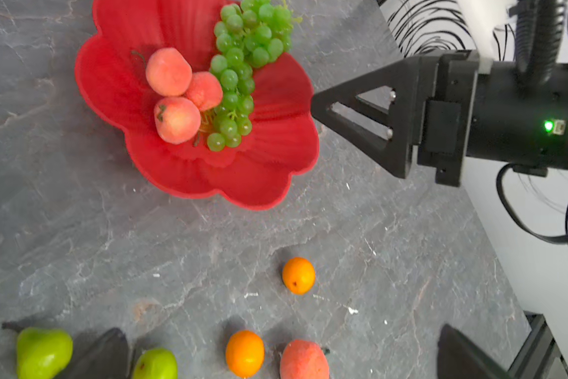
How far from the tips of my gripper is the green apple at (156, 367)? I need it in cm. 18.6
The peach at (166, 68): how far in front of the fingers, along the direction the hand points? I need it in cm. 24.1
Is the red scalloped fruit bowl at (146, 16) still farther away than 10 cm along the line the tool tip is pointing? Yes
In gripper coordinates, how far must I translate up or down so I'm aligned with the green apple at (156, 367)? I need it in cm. down 14.3
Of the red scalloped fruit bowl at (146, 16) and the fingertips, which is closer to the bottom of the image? The fingertips
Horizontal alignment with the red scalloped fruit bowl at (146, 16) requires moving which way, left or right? left
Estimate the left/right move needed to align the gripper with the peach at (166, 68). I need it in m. left 0.106
